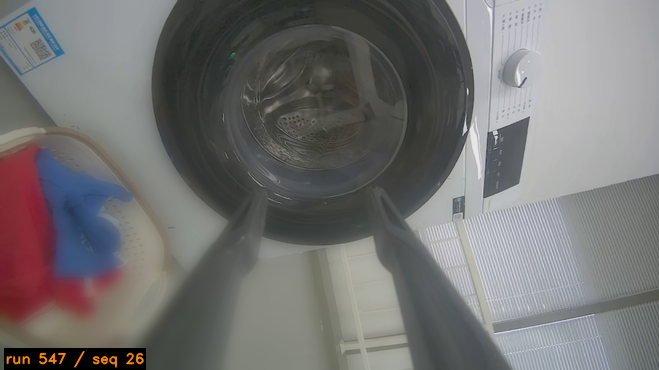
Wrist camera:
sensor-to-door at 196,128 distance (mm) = 407
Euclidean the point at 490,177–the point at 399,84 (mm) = 288
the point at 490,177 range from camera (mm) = 508
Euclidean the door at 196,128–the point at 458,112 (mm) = 415
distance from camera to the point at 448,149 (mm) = 416
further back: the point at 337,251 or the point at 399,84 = point at 337,251
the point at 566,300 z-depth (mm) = 1670
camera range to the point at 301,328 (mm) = 1353
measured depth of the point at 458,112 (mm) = 384
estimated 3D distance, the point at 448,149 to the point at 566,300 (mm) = 2147
